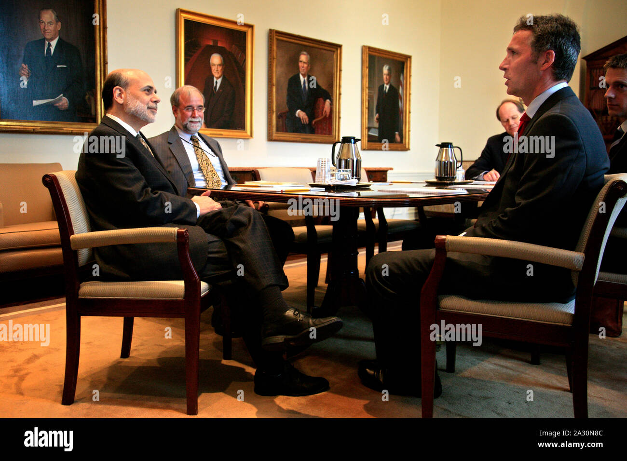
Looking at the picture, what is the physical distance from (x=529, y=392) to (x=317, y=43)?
16.8 ft

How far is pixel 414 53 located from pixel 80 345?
21.1ft

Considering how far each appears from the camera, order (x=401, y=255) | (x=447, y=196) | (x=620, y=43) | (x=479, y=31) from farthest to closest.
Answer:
(x=479, y=31) > (x=620, y=43) > (x=447, y=196) > (x=401, y=255)

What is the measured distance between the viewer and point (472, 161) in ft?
25.6

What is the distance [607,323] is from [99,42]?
461 cm

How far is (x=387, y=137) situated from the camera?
7500 mm

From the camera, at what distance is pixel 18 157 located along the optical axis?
4.49 metres

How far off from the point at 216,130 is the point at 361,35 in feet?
8.76

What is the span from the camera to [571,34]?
202cm

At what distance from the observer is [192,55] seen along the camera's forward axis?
5.36 meters

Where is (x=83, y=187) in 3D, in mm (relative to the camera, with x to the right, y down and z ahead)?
(-999, -187, 2299)

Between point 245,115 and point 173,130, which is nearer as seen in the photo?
point 173,130

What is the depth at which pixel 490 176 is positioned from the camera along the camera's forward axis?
3.99 m

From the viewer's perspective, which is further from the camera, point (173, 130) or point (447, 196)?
point (173, 130)

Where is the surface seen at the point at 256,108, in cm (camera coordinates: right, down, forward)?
(-64, -137, 595)

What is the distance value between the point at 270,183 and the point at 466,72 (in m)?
5.64

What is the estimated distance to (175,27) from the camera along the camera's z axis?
17.2 ft

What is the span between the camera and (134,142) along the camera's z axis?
2.39 meters

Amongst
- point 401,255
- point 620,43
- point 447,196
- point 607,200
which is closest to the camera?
point 607,200

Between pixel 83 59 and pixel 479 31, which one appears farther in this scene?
pixel 479 31

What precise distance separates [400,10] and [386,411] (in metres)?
6.66

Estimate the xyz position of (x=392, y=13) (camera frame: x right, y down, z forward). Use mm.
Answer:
(1099, -3022, 7391)

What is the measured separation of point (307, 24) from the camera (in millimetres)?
6344
